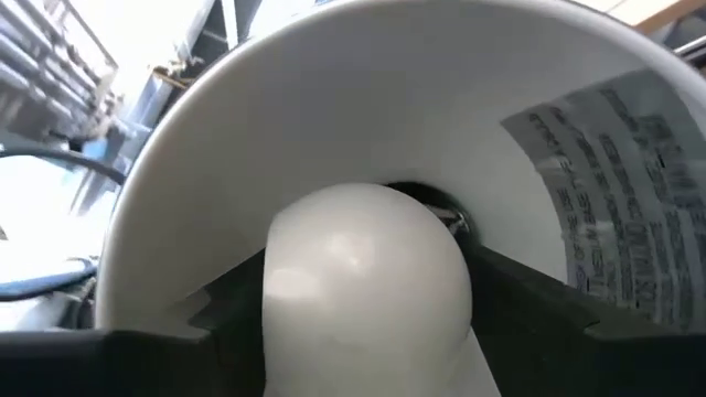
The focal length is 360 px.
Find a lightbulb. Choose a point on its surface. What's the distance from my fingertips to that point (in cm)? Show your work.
Where the fingertips would meet: pixel (385, 260), depth ≈ 10.9 cm
Lightbulb: pixel (364, 275), depth ≈ 7.8 cm
Ahead = object depth - fingertip depth = 7.8 - 10.9 = -3.1 cm
Right of the fingertips ≈ -0.8 cm
Down from the fingertips ≈ -0.2 cm
Total distance = √(ahead² + right² + down²) = √((-3.1)² + (-0.8)² + (-0.2)²) = 3.2 cm
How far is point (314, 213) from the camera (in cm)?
8.7
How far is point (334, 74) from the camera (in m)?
0.10
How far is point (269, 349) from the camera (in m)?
0.08
